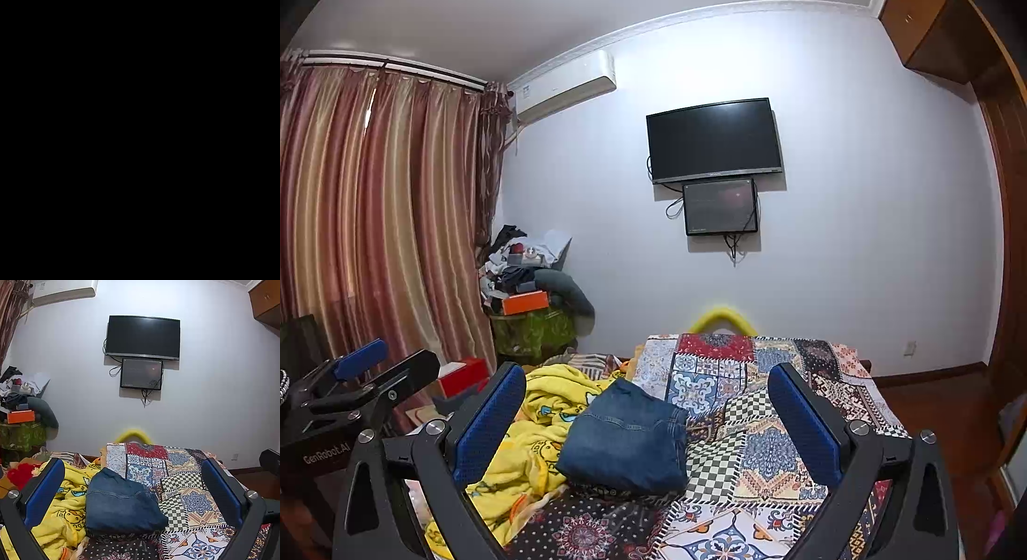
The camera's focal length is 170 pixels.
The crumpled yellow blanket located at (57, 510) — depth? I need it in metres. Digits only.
0.44

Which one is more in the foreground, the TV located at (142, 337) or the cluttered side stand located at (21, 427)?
cluttered side stand

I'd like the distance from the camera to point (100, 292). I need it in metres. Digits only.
1.38

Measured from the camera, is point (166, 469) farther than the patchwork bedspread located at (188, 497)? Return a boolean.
True

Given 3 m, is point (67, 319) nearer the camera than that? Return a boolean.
True

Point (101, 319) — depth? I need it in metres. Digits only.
1.45

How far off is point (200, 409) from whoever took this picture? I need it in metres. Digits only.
1.65

